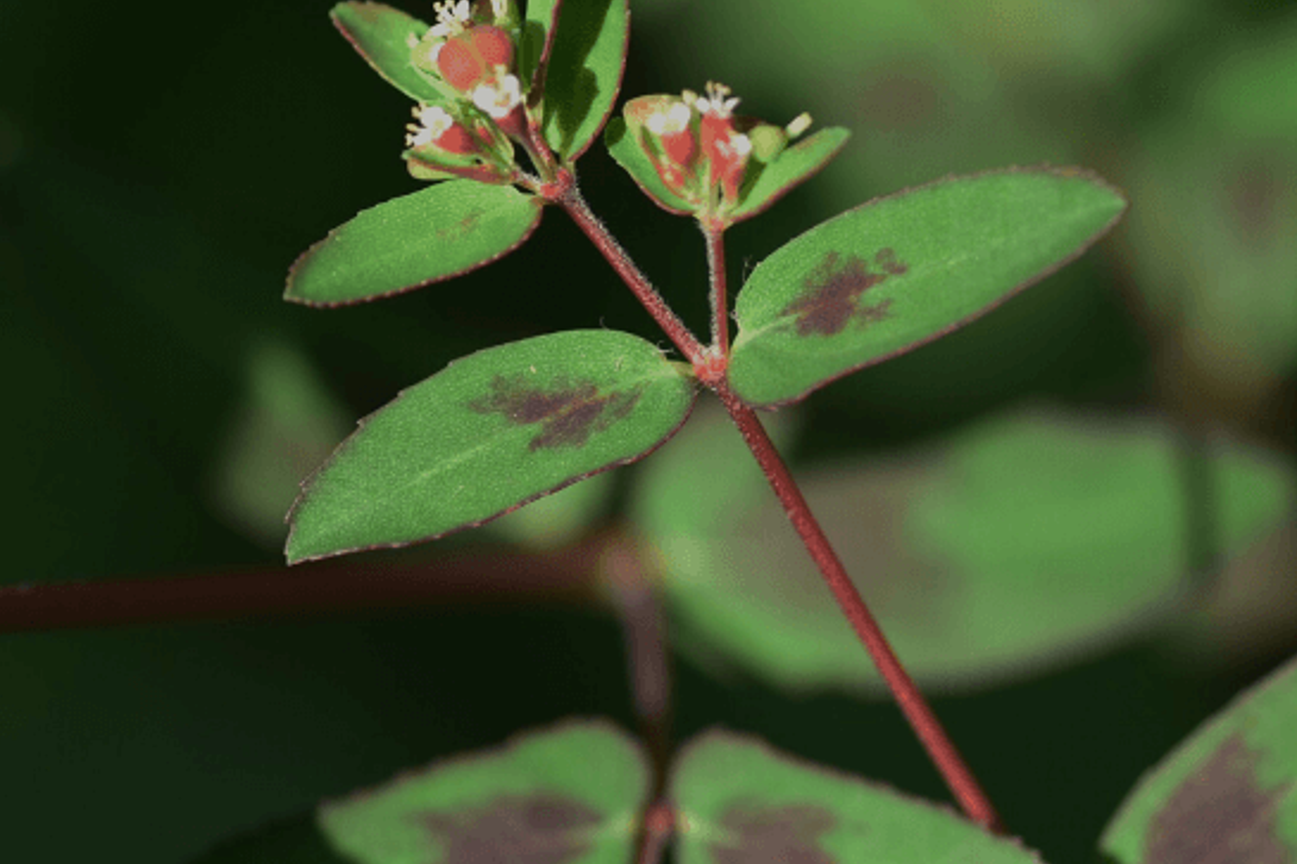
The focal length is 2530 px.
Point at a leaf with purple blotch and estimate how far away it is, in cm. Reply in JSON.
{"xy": [957, 543], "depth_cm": 8.8}
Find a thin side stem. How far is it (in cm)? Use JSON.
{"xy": [860, 615], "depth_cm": 6.5}
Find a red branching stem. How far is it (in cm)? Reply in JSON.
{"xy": [227, 591], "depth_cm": 7.6}
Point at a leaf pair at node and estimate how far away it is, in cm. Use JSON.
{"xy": [572, 853], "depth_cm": 7.7}
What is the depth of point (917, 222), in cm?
6.4
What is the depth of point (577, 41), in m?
0.065
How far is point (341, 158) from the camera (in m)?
0.119
